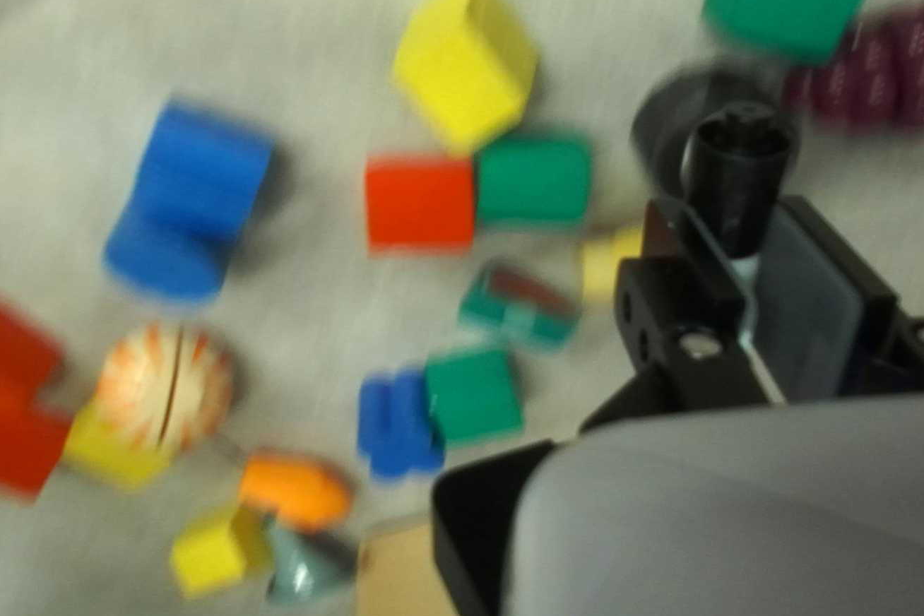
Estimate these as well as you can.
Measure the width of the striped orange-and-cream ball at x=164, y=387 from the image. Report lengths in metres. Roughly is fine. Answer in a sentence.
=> Width-wise, the striped orange-and-cream ball at x=164, y=387 comes in at 0.05 m.
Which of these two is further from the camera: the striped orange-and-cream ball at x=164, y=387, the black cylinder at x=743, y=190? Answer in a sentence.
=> Between the striped orange-and-cream ball at x=164, y=387 and the black cylinder at x=743, y=190, the object deeper in the scene is the striped orange-and-cream ball.
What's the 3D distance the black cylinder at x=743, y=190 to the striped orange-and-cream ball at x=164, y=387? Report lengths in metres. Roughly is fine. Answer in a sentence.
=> Taking depth into account, the black cylinder at x=743, y=190 and the striped orange-and-cream ball at x=164, y=387 are 0.25 m apart.
